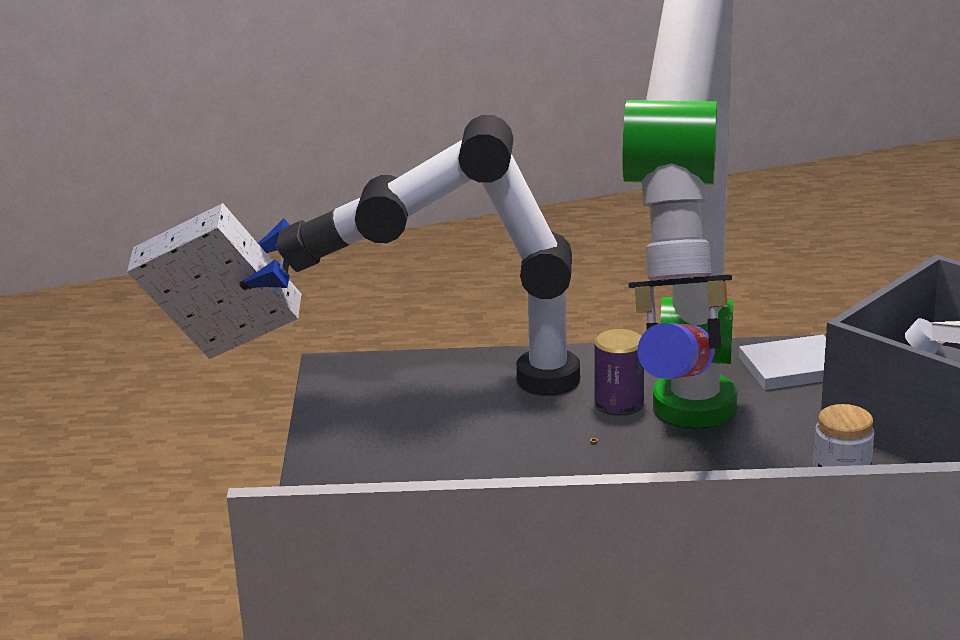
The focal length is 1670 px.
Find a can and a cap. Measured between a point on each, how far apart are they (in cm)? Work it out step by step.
Can: at (618, 372), depth ≈ 246.0 cm
Cap: at (922, 336), depth ≈ 242.2 cm
Difference across the image ≈ 44.0 cm
Depth difference = 246.0 - 242.2 = 3.8 cm
Distance = √(difference across the image² + depth difference²) = √(44.0² + 3.8²) = 44.2 cm
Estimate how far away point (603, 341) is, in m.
2.472
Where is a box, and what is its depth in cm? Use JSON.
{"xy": [786, 361], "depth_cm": 258.3}
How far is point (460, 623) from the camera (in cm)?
202.8
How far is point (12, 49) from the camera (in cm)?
435.7
